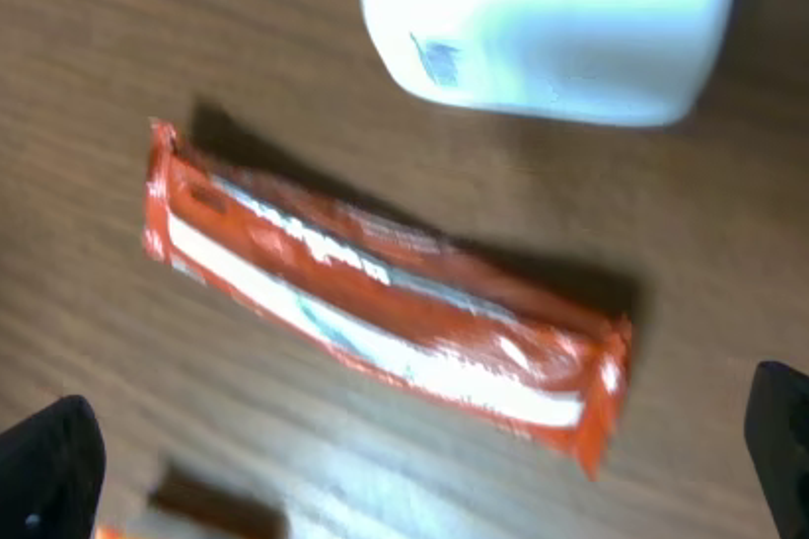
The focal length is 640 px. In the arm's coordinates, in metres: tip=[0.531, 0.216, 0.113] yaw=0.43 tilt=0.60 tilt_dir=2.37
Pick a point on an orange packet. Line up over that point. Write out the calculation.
Orange packet: at (407, 307)
Where the gripper would land: (483, 364)
Gap right in the picture ≈ -0.023 m
Gap up in the picture ≈ 0.016 m
Picture right, in the arm's axes = (cos(yaw), sin(yaw)) = (cos(0.43), sin(0.43)) = (0.909, 0.417)
Picture up, in the arm's axes = (-sin(yaw), cos(yaw)) = (-0.417, 0.909)
Move = gap right · picture right + gap up · picture up = -0.023 · (0.909, 0.417) + 0.016 · (-0.417, 0.909) = (-0.028, 0.005) m
Goal = tip + move = (0.531, 0.216) + (-0.028, 0.005) = (0.503, 0.221) m
Length of the move = √((-0.028)² + 0.005²) = 0.028 m
Already lined up (within 0.02 m)? 0.028 ≥ 0.02, so no
